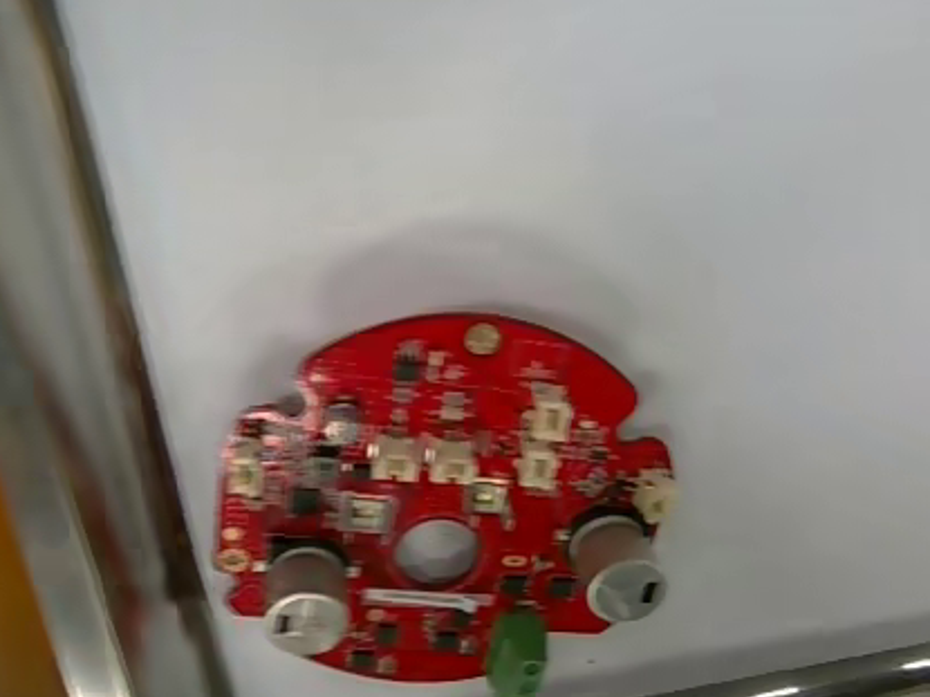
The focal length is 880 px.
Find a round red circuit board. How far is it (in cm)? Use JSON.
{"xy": [442, 509], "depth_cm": 17.7}
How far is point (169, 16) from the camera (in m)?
0.152
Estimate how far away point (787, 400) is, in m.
0.187
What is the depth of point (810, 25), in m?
0.163
